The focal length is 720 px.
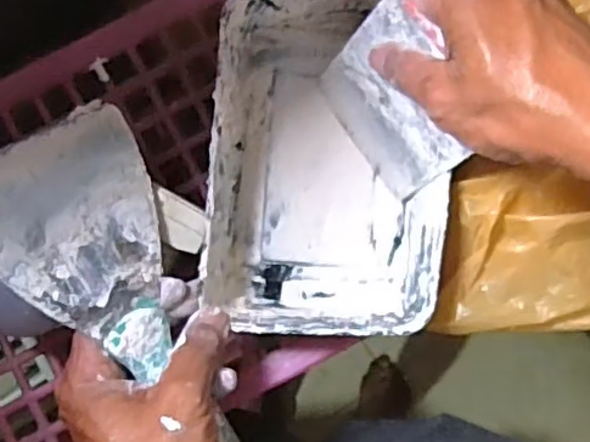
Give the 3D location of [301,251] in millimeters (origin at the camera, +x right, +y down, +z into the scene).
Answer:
(3, 17, 395)

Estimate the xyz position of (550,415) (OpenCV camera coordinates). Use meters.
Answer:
(0.442, 0.339, 1.261)

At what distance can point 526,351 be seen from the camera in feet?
4.126

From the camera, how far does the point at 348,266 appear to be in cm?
39.5

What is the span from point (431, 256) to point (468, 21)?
123 mm

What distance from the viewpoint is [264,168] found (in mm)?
398

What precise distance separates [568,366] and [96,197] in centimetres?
113.0

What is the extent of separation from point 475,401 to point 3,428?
39.56 inches

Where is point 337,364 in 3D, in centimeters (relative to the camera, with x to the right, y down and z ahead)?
(7.5, 25.5, 126.7)

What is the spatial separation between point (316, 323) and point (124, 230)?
4.16 inches

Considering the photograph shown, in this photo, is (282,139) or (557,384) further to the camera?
(557,384)

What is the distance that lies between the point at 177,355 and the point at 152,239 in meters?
0.058

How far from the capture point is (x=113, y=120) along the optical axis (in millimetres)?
346

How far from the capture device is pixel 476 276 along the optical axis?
1.239 ft

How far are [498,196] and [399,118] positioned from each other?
0.061 m

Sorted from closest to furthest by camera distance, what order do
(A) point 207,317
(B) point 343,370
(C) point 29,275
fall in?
1. (C) point 29,275
2. (A) point 207,317
3. (B) point 343,370

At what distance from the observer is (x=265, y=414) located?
1240 millimetres

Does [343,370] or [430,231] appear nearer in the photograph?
[430,231]

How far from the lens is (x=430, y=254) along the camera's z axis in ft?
1.178

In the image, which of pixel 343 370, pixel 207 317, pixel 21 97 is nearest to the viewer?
pixel 207 317

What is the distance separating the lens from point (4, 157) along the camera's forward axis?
31.8 centimetres

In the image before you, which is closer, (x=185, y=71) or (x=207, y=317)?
(x=207, y=317)

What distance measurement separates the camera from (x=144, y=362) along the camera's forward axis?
324 millimetres
